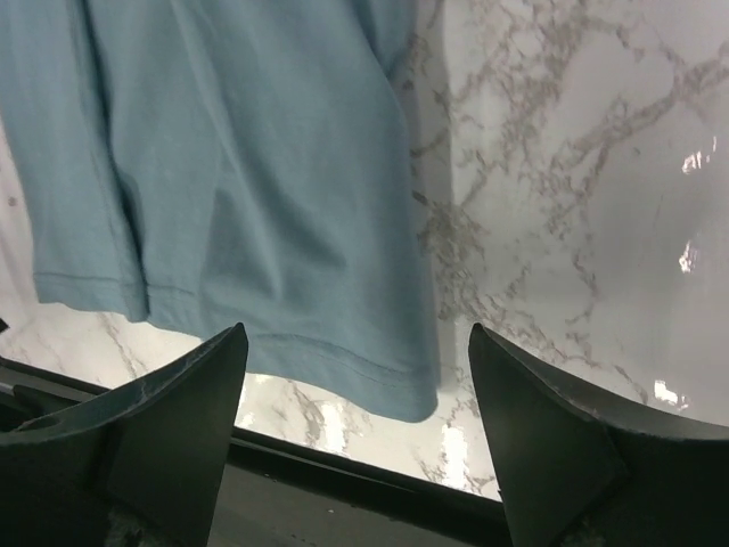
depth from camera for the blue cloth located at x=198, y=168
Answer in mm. 212
